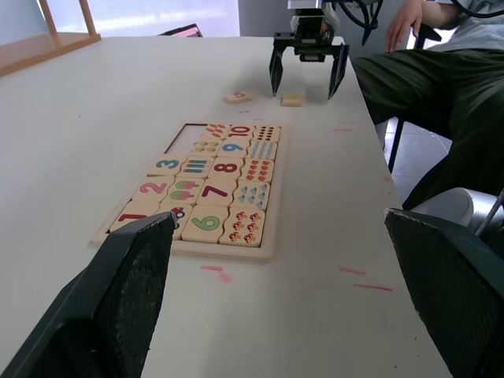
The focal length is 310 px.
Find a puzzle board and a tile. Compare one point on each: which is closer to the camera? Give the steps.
Puzzle board: at (217, 175), depth ~ 27.7 cm
Tile: at (205, 224), depth ~ 22.7 cm
Compare the depths: 22.7 < 27.7
Closer to the camera: tile
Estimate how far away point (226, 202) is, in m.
0.246
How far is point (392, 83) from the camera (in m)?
0.886
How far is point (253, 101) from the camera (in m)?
0.425
